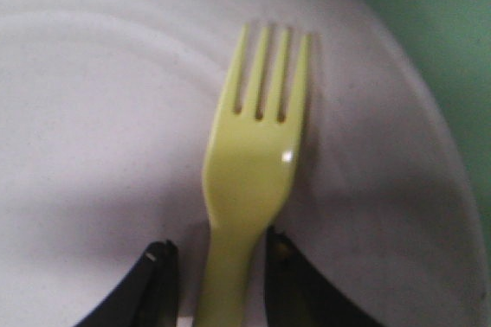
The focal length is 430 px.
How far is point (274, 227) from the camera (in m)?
0.125
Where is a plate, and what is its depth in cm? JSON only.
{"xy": [81, 67], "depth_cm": 12.8}
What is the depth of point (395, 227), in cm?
12.2
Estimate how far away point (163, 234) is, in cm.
13.3
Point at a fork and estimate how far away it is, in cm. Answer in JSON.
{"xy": [255, 137], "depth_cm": 11.8}
